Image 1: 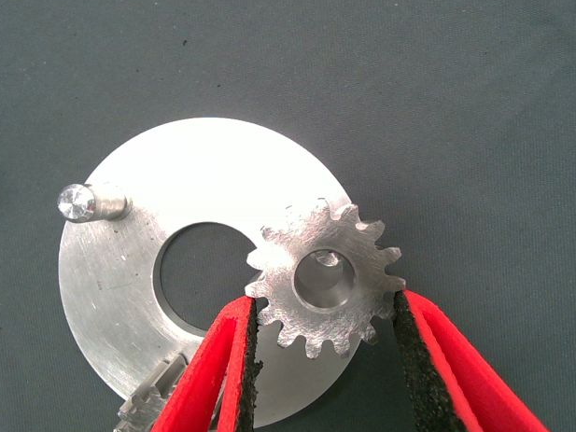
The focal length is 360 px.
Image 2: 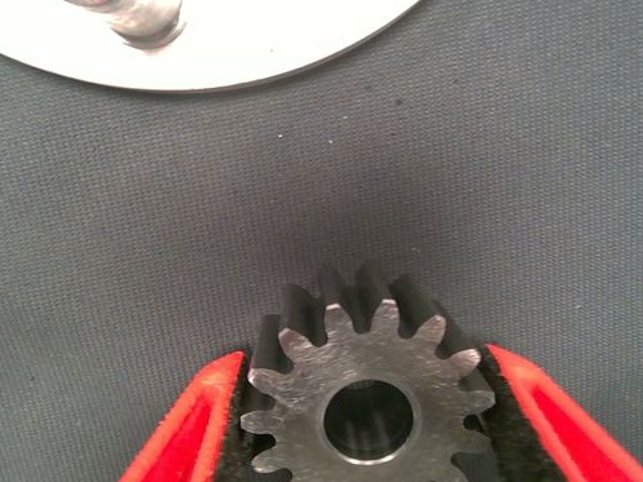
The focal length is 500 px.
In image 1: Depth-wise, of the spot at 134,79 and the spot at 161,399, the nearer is the spot at 161,399.
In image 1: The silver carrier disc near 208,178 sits 15.0 cm from the camera.
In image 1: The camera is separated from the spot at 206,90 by 15.5 cm.
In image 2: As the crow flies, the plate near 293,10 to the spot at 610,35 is 6.0 cm.
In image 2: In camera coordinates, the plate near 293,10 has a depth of 8.5 cm.
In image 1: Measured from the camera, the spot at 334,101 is 15.1 cm away.
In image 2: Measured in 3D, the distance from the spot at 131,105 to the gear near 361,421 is 7.1 cm.
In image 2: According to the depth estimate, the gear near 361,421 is 8.7 cm from the camera.
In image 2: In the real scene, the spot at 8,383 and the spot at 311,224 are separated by 7.1 cm, point to point.
